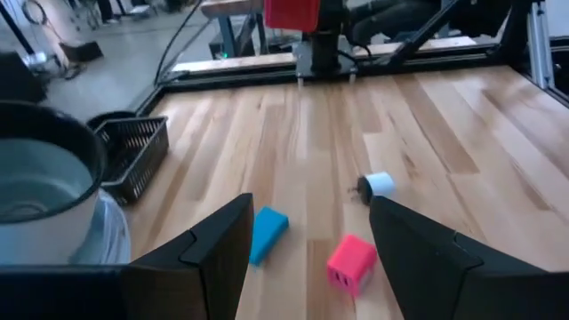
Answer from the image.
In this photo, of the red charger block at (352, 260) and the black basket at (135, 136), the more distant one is the black basket.
